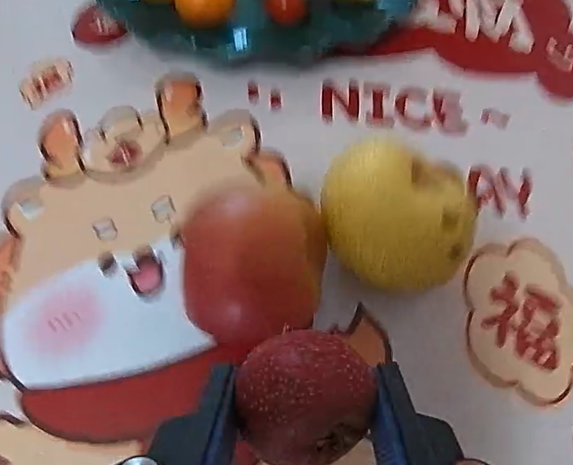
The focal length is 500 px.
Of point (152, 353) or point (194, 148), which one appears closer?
point (152, 353)

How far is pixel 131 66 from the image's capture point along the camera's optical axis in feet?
0.966

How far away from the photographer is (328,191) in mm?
216

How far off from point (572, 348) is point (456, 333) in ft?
0.235

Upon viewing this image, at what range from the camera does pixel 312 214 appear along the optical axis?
0.207 m

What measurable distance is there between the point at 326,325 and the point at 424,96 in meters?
0.163

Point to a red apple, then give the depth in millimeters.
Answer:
[252,271], 178 millimeters

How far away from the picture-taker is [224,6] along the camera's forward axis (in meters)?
0.288

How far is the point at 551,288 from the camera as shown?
0.248m

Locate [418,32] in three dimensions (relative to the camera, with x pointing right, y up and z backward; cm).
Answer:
(9.3, 14.4, -32.9)

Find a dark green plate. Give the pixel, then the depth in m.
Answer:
(381,15), 0.302 m

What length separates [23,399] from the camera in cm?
20.2

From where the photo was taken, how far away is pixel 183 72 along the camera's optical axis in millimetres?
294

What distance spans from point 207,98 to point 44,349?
167 millimetres

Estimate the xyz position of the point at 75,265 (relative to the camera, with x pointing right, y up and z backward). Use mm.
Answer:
(-105, -16, -234)

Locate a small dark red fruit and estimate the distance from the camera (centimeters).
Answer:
[304,401], 10.0 centimeters

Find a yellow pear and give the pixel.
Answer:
(395, 222)

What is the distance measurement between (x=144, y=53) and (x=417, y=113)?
17.7 cm

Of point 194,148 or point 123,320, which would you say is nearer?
point 123,320

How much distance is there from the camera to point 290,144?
274mm

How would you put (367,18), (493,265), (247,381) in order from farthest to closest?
(367,18) → (493,265) → (247,381)
